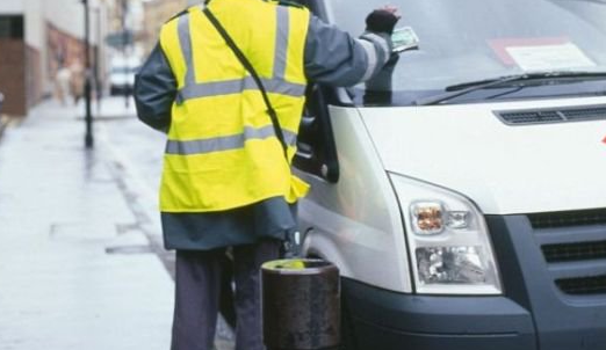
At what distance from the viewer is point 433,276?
6502mm

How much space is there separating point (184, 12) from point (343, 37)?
2.39 feet

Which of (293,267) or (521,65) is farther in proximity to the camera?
(521,65)

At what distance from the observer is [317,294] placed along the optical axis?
592 cm

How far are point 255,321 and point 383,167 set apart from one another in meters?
0.97

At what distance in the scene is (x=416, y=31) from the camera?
785cm

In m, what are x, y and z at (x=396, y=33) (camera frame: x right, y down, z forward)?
(0.41, -0.63, 7.49)

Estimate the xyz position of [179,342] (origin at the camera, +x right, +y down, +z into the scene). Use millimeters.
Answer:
(-518, 703, 7111)

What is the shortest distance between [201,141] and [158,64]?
393 millimetres

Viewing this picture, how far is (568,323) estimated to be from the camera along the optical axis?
6.37 metres

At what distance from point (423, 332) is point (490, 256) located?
0.38 metres

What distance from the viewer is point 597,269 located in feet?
21.3

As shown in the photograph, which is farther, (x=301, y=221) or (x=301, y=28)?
(x=301, y=221)

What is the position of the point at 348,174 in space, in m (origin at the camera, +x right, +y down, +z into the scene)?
(0.19, 0.00, 7.06)

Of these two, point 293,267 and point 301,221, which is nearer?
point 293,267

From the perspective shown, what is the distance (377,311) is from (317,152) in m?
1.16

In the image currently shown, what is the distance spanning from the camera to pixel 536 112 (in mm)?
7041

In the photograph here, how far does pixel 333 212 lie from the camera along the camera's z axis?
736 cm

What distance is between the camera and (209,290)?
7159 mm

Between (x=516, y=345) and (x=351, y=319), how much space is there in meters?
0.89

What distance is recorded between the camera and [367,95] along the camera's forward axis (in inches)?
289
